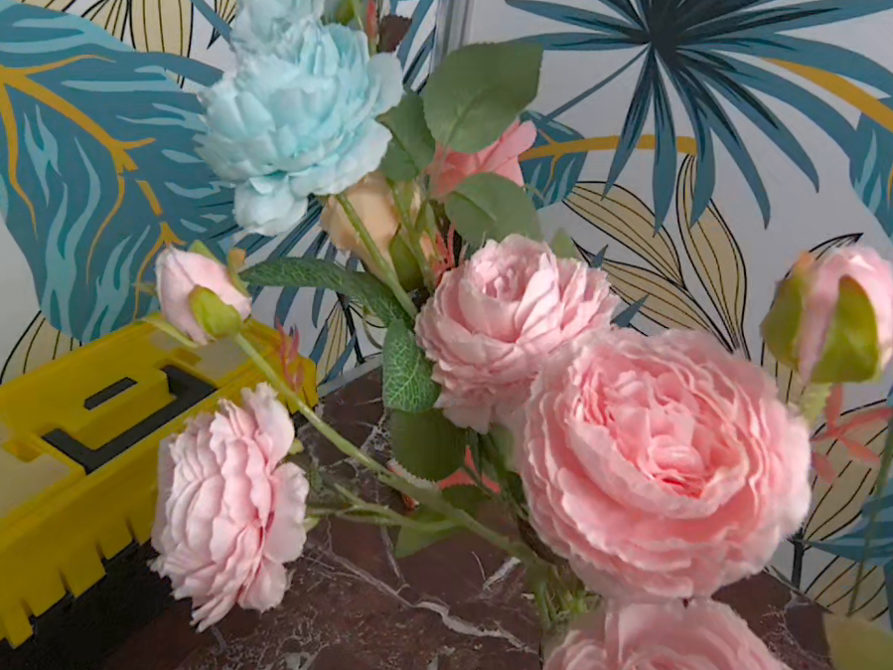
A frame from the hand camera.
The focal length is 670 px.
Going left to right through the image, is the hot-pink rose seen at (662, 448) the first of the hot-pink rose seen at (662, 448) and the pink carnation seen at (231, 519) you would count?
no
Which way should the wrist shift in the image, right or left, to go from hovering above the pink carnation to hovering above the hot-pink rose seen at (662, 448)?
right
